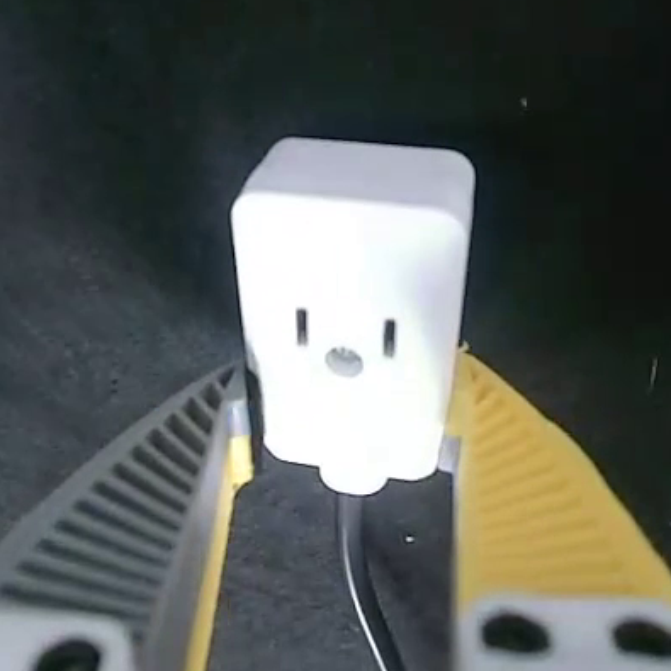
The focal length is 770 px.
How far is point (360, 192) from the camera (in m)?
0.10
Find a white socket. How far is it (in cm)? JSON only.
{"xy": [354, 289], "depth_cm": 10.6}
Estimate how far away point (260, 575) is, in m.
0.17
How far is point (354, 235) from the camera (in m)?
0.10
